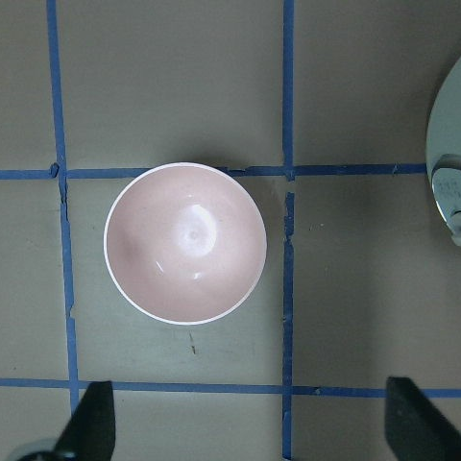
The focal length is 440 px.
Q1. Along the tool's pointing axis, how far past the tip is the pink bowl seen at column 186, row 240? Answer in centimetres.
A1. About 30.9 centimetres

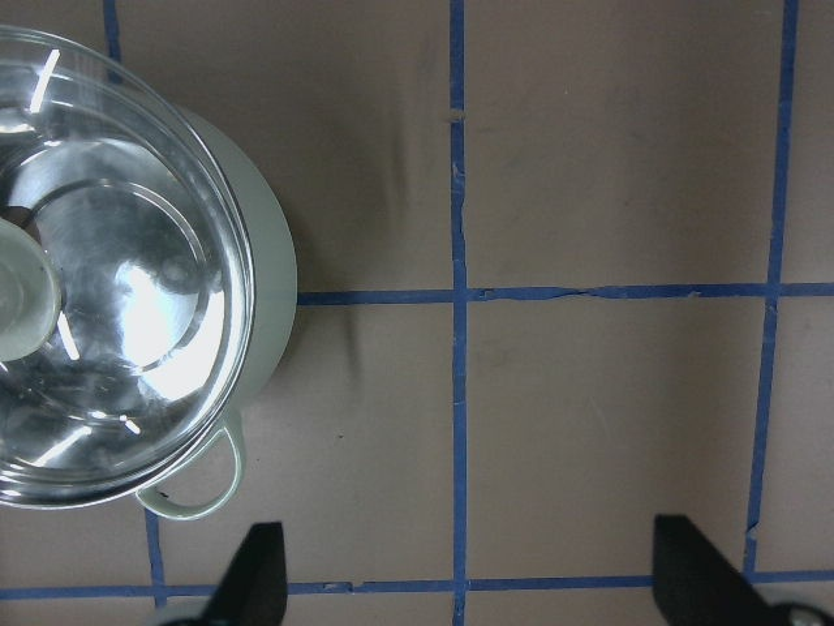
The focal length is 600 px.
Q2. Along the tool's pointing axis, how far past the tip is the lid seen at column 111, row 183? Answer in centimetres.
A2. About 23.9 centimetres

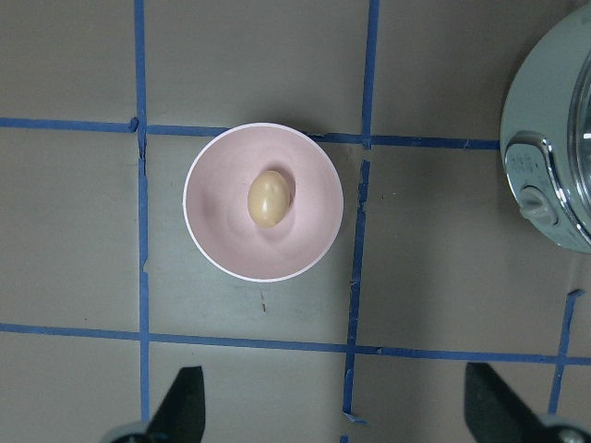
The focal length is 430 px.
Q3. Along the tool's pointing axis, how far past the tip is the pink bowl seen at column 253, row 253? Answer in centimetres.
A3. About 29.0 centimetres

